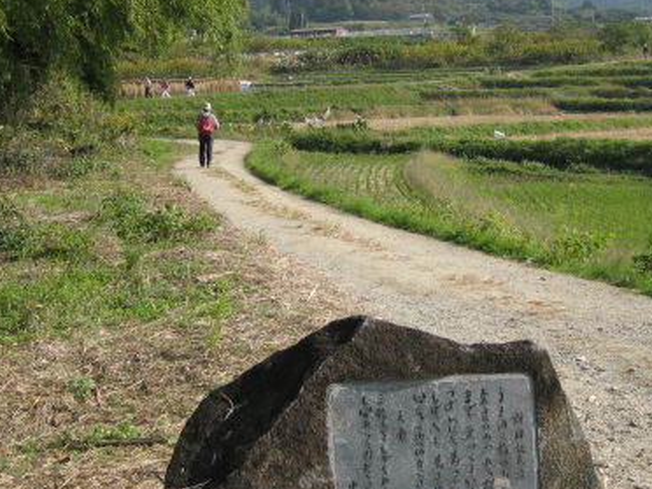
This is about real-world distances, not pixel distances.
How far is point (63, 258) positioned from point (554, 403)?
246 inches

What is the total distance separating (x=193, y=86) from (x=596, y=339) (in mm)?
38656

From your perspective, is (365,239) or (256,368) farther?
(365,239)

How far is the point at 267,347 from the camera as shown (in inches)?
264

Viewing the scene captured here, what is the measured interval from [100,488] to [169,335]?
2.20 m

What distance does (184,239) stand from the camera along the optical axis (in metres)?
10.3

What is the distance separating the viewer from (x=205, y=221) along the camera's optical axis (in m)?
10.9

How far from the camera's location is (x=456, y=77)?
53846 millimetres

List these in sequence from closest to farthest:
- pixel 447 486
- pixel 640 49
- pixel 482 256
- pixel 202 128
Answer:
pixel 447 486
pixel 482 256
pixel 202 128
pixel 640 49

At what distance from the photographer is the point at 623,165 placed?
2643 cm

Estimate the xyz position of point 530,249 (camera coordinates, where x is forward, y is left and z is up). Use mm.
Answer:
(11353, -2342, -59)

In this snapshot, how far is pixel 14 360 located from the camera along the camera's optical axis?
21.4ft

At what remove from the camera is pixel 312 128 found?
1254 inches

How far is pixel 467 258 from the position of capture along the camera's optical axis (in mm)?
11300

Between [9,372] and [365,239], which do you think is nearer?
[9,372]

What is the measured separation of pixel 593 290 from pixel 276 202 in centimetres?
770

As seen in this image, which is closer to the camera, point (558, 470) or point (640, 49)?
point (558, 470)

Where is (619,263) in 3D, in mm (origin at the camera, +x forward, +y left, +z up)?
(10617, -3155, -206)

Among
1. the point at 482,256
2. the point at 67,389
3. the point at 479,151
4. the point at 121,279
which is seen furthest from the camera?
the point at 479,151

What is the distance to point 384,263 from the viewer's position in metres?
10.9

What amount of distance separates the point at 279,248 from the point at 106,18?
325 centimetres

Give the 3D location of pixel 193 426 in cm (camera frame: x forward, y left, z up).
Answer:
(399, 52, -72)

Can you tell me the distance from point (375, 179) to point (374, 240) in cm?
991
